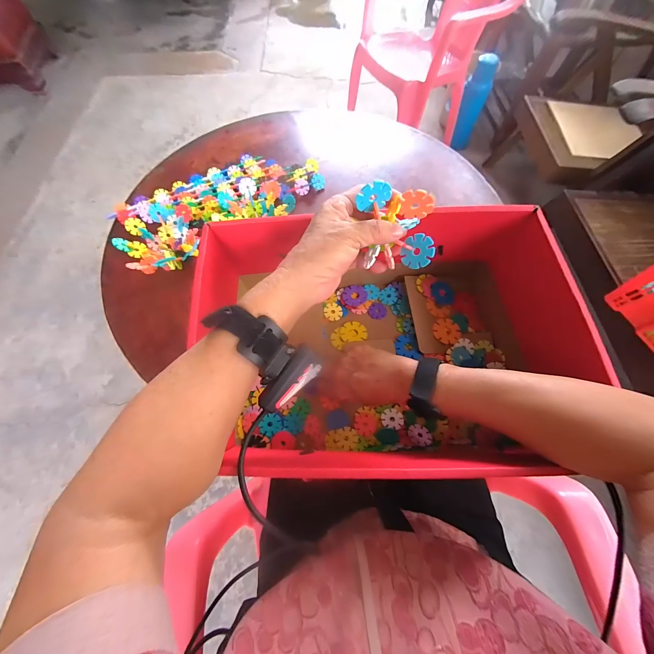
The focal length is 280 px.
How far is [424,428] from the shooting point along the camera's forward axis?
0.38m

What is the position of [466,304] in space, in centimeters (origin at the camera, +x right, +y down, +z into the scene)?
(23.3, -3.8, 46.0)

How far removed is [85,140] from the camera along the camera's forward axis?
1.43 metres

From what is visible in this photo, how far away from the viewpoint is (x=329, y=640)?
20.0 centimetres

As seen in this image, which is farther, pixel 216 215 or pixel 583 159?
pixel 583 159

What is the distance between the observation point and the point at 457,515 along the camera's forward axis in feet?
1.28

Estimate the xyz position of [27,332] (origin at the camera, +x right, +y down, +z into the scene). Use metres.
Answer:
(-1.098, 0.020, 1.011)

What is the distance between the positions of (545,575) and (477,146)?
1696 mm

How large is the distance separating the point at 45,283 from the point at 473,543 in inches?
65.36

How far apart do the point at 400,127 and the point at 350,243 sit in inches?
26.43

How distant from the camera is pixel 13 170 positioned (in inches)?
53.62

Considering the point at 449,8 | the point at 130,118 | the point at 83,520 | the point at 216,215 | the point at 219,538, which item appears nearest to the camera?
the point at 83,520

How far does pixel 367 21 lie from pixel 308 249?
1.43 m

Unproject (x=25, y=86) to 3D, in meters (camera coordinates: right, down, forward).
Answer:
(-1.577, -1.257, 1.443)

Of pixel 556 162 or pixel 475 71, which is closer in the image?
pixel 556 162

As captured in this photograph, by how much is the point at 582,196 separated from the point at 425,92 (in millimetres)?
632

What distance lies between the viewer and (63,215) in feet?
4.10

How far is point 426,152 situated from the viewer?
0.65 meters

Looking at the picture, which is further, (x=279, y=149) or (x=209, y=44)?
(x=209, y=44)

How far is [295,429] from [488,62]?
160.9cm

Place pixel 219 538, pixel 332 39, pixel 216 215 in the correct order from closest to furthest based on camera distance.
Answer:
pixel 219 538
pixel 216 215
pixel 332 39

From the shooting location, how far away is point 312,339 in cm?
43.7

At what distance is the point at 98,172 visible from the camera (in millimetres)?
1112
